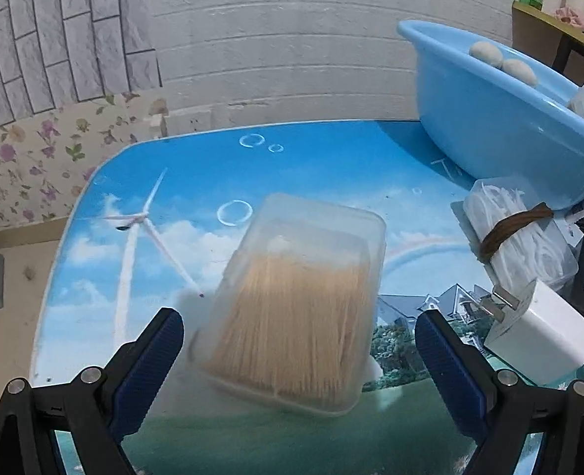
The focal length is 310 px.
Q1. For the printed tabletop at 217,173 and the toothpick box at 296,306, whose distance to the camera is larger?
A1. printed tabletop

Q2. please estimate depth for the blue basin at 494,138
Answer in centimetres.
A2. 15.8

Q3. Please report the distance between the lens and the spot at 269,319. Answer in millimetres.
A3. 134

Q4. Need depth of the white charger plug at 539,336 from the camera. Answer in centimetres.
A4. 9.0

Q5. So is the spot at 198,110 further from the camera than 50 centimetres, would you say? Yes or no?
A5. Yes

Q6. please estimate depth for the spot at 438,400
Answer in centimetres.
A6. 10.7

